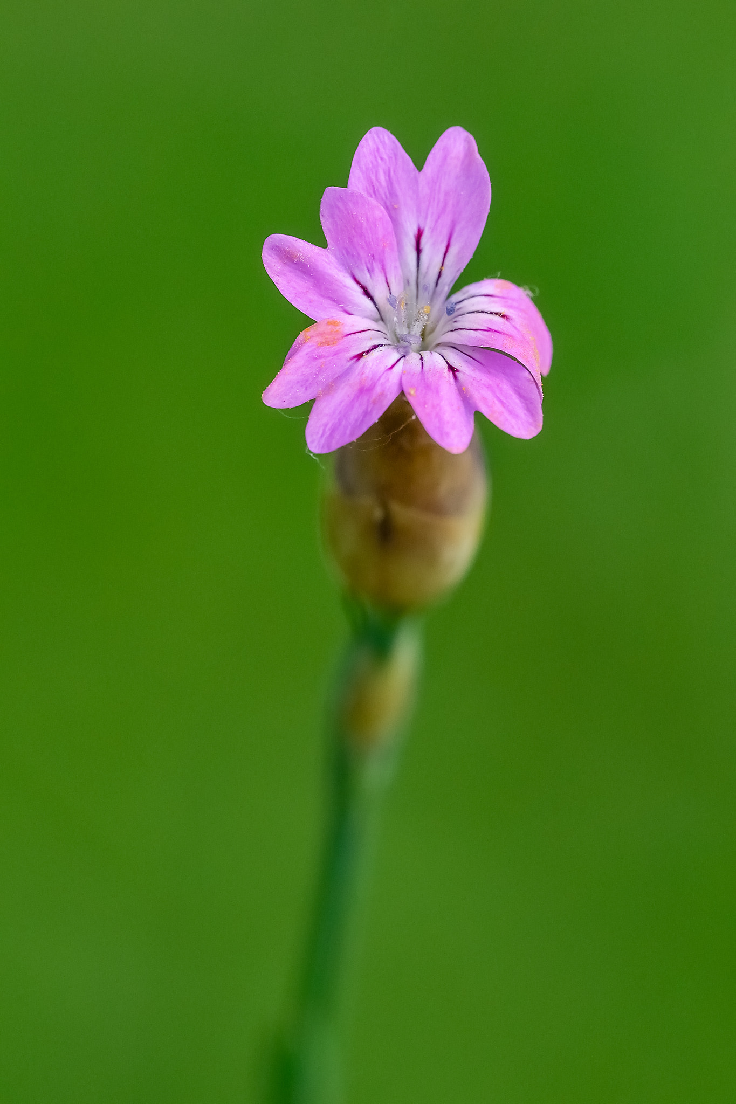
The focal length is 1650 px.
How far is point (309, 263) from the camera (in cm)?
5.5
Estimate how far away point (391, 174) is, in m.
0.06
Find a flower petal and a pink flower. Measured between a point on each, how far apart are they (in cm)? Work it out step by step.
Flower petal: at (450, 211), depth ~ 5.7 cm
Pink flower: at (406, 304), depth ~ 5.8 cm
Gap across the image ~ 0.3 cm
Depth gap = 5.8 - 5.7 = 0.1 cm
Total distance = sqrt(gap across the image**2 + depth gap**2) = sqrt(0.3**2 + 0.1**2) = 0.3 cm
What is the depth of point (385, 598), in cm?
5.8
